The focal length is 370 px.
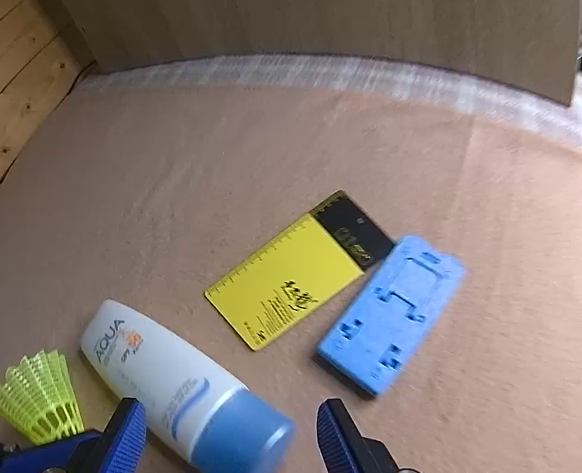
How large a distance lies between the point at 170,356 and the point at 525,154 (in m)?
0.237

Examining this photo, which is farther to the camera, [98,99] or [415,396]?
[98,99]

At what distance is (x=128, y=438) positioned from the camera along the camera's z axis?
8.5cm

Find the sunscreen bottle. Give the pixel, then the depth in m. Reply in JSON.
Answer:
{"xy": [167, 386], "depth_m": 0.149}

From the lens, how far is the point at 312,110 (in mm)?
263

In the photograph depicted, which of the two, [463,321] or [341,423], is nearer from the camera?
[341,423]

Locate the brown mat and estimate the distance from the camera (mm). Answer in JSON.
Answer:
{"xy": [287, 147], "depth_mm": 250}

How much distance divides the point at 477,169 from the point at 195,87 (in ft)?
0.870

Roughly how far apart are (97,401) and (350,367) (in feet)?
0.511

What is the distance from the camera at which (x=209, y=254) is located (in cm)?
22.1

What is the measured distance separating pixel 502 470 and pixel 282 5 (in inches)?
14.34

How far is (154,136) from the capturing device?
313 mm

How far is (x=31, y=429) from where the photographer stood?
0.140 m

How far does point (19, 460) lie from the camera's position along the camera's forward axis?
10.3cm

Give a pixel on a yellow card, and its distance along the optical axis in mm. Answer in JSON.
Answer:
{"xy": [287, 284], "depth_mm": 193}

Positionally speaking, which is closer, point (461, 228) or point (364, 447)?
point (364, 447)

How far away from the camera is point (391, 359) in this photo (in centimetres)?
15.2

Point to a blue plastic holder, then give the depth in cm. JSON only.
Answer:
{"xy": [395, 315], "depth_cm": 16.2}

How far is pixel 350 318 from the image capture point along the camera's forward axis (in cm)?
16.7

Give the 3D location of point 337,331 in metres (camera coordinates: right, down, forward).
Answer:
(0.022, 0.043, 0.165)

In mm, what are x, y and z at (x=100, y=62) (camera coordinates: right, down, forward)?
(-261, -273, 449)
